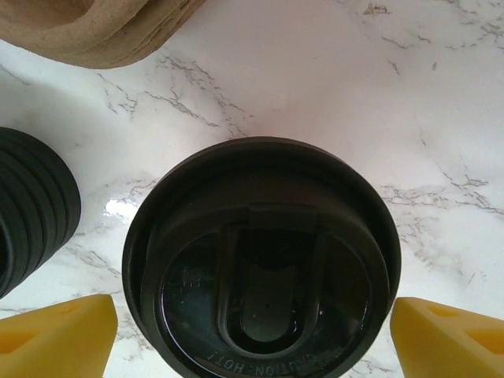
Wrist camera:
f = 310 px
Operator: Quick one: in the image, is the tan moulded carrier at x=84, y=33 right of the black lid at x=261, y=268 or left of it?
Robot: left
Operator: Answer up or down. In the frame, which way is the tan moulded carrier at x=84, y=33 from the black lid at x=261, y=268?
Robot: up
